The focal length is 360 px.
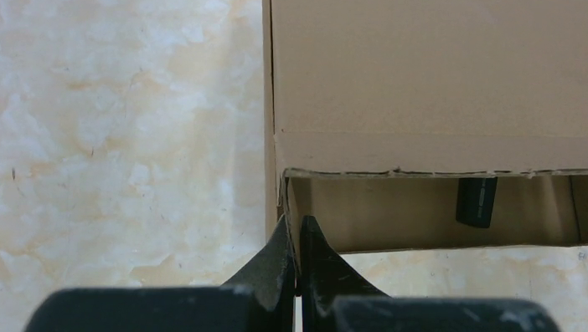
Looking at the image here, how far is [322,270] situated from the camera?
89mm

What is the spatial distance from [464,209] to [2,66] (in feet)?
1.25

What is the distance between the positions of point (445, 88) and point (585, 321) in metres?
0.23

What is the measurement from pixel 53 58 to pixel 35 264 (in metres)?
0.17

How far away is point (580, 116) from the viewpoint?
0.17 metres

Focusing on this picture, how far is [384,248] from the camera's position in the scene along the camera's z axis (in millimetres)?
271

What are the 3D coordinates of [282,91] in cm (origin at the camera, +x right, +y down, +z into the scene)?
(-0.5, -3.4, 16.6)

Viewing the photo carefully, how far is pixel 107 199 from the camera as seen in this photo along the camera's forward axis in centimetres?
26.6

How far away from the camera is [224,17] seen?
0.32 metres

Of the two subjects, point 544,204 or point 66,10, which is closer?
point 544,204

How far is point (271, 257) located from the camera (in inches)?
3.88

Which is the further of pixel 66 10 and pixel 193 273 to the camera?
pixel 66 10

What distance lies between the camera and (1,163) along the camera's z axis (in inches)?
10.55

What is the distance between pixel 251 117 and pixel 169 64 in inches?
3.27

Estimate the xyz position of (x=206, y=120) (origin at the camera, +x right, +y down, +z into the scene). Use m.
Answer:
(-0.070, -0.037, 0.292)

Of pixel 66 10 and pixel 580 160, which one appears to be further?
pixel 66 10

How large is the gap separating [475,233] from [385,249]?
75 mm

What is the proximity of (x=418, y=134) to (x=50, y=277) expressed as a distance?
0.26 metres

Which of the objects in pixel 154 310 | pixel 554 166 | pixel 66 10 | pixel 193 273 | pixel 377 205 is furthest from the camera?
pixel 66 10

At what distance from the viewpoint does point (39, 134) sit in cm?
27.7

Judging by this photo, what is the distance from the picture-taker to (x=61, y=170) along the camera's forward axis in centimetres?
27.0

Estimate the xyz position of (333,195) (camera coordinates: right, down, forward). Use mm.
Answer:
(30, 22, 274)

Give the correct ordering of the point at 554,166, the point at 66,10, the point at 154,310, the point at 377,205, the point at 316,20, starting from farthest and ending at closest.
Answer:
the point at 66,10 → the point at 377,205 → the point at 316,20 → the point at 554,166 → the point at 154,310
